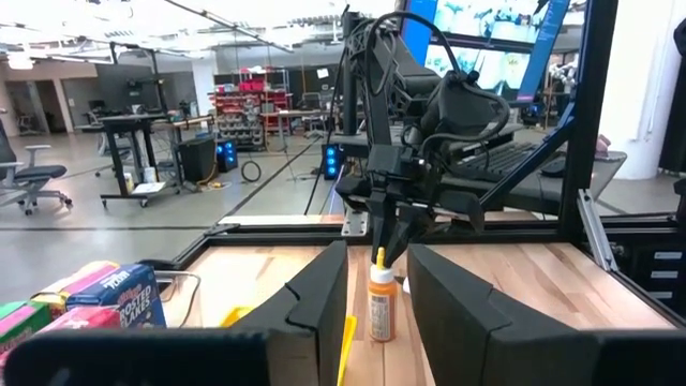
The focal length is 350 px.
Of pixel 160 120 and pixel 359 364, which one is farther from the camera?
pixel 160 120

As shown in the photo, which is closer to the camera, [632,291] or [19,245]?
[632,291]

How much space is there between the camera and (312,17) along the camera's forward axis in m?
4.939

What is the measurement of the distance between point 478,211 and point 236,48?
17.693 ft

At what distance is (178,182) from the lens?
4.191 metres

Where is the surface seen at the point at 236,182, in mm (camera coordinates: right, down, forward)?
(-1406, -171, 4451)

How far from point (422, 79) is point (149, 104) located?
12.704 feet

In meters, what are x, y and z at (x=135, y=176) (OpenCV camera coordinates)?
(-2.431, -0.228, 3.982)

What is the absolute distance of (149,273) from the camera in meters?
0.377

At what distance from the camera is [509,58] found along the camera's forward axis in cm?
109.1

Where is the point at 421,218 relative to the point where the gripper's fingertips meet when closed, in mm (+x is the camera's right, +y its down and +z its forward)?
(79, 7, 298)

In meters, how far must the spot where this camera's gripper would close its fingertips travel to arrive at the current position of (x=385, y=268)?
0.309

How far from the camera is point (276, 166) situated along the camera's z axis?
504.2 centimetres

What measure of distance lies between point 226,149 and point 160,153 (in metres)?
0.858

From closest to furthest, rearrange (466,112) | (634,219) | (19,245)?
(466,112), (634,219), (19,245)

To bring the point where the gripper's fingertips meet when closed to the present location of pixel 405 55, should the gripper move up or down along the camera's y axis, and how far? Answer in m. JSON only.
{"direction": "up", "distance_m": 0.238}

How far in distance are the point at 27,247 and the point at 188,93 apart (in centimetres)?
284.8

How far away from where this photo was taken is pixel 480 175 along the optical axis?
862 millimetres

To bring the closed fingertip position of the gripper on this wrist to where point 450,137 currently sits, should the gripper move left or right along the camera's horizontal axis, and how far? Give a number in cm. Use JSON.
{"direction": "right", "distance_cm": 10.6}

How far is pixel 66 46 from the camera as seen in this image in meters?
4.849

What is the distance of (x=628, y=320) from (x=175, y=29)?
5822mm

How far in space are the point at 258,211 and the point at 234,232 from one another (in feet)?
8.746

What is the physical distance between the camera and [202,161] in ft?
14.376

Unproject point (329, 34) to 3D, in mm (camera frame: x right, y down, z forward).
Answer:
(-239, -2339, 5018)

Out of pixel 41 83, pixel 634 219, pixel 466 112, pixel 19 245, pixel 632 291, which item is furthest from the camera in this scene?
pixel 41 83

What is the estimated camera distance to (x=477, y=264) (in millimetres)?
602

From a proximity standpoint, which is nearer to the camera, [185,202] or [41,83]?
[185,202]
